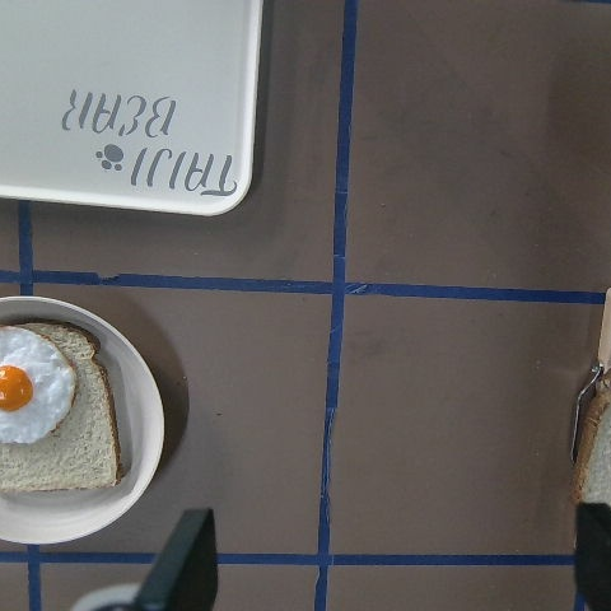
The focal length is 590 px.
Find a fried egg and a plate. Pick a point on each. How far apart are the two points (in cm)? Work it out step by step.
Fried egg: pixel (12, 382), depth ~ 43.7 cm
Plate: pixel (60, 516), depth ~ 47.8 cm
Offset across the image ~ 11.6 cm
Depth offset = 47.8 - 43.7 = 4.1 cm
Total distance = sqrt(offset across the image**2 + depth offset**2) = sqrt(11.6**2 + 4.1**2) = 12.3 cm
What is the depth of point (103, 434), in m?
0.463
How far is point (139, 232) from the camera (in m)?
0.460
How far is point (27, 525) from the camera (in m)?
0.474
